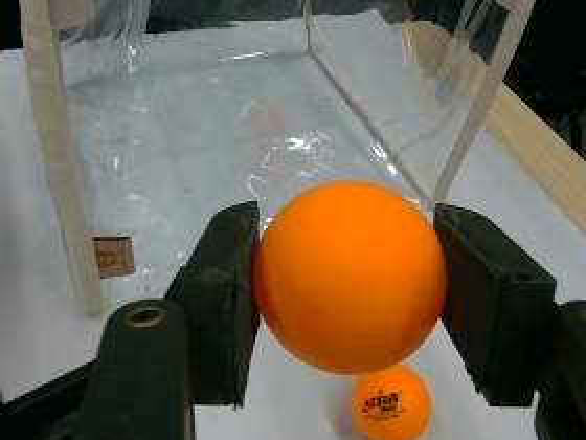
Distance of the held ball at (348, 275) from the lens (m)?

~0.069 m.

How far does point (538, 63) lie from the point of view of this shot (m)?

~1.450 m.

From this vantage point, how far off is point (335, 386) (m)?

~0.251 m.

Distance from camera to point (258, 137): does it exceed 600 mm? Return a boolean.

False

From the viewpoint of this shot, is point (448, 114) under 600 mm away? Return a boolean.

True

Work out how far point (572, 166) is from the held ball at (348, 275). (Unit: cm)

~43.9 cm.

